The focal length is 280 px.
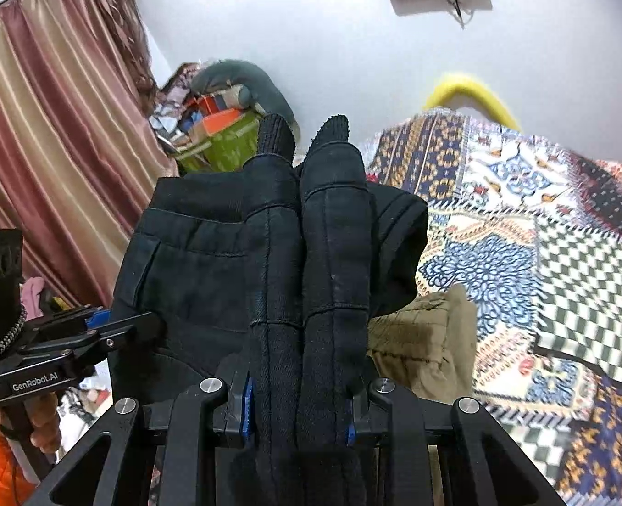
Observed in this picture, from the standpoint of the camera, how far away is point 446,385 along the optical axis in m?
0.17

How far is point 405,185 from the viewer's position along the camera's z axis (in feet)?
1.34

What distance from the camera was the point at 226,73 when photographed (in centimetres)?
120.4

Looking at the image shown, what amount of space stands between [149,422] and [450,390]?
18.6 centimetres

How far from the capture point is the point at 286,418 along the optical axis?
7.3cm

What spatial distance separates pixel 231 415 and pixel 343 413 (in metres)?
0.03

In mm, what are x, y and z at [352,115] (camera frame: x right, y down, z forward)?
(214, -682, 1292)

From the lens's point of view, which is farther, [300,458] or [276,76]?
[276,76]

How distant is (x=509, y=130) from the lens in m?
0.39

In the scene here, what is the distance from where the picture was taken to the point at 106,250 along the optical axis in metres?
1.21

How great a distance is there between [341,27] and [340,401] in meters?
1.37

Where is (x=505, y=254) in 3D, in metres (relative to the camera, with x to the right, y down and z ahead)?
(0.212, -0.001, 0.256)

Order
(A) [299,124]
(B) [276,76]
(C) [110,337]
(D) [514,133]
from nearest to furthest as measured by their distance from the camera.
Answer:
(C) [110,337], (D) [514,133], (B) [276,76], (A) [299,124]

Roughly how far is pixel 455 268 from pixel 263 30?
1.46 m

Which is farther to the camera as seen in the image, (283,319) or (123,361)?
(123,361)

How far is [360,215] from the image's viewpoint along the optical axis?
8.7 cm

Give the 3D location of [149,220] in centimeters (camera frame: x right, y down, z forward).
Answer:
(-10.8, -2.3, 16.9)

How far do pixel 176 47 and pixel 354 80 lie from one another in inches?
47.39

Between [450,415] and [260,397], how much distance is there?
0.185 feet

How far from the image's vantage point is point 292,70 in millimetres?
1224

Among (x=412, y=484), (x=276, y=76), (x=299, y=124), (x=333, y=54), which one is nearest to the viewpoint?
(x=412, y=484)

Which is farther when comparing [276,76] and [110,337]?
[276,76]

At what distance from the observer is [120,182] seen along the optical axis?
4.124 feet
